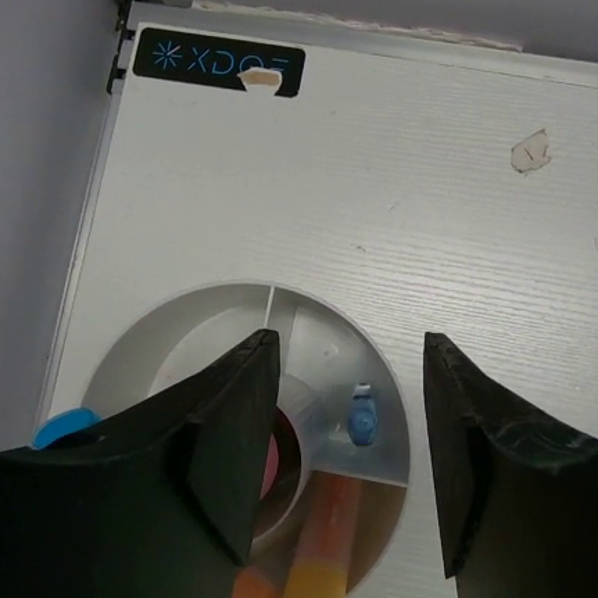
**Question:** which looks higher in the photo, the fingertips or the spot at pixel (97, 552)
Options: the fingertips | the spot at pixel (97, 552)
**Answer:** the fingertips

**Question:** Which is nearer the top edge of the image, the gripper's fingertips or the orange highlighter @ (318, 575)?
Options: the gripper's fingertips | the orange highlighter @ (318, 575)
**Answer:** the gripper's fingertips

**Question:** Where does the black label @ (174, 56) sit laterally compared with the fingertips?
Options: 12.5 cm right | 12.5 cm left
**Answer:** 12.5 cm left

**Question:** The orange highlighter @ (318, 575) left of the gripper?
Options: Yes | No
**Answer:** Yes

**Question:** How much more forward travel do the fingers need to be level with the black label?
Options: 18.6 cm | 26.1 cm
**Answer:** 26.1 cm

